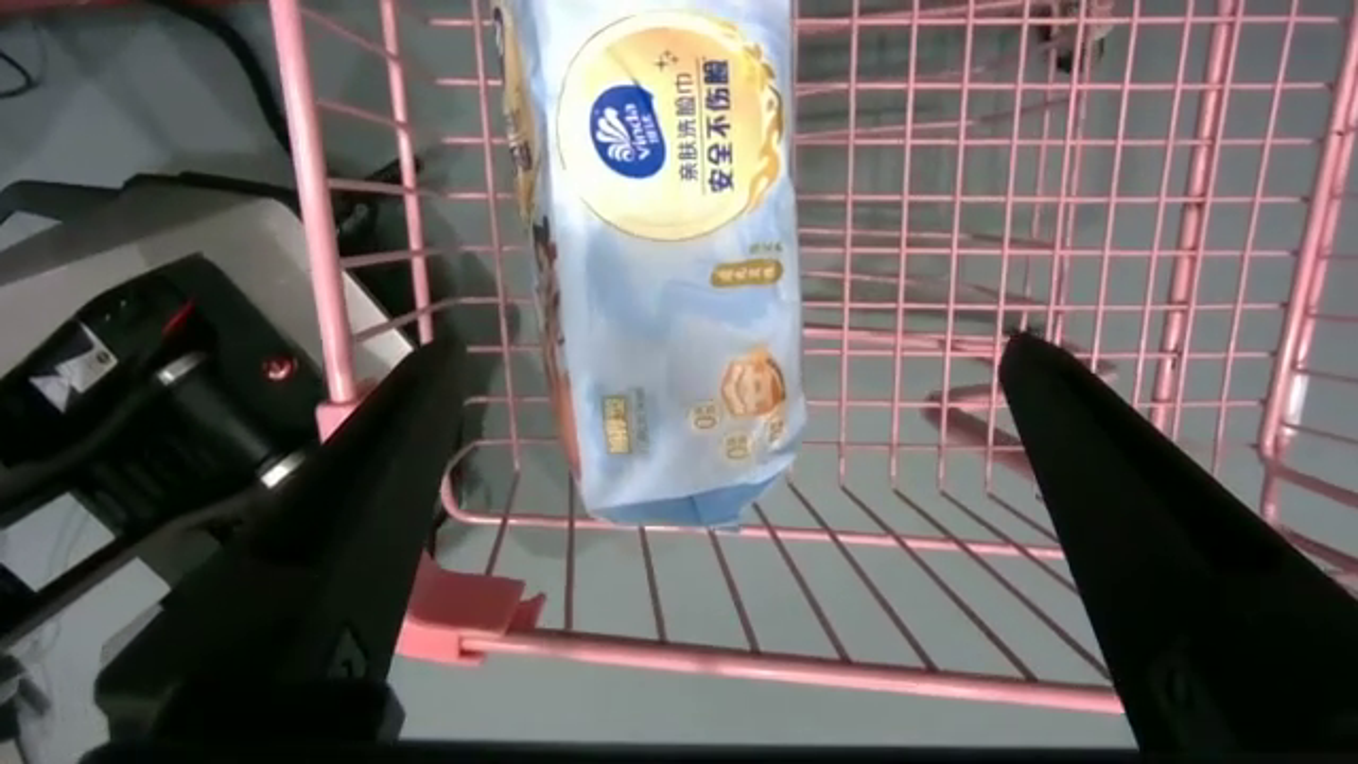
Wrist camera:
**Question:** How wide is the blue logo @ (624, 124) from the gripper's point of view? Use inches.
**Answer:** Close to 0.7 in.

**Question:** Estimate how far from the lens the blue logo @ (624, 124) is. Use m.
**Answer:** Roughly 0.189 m.

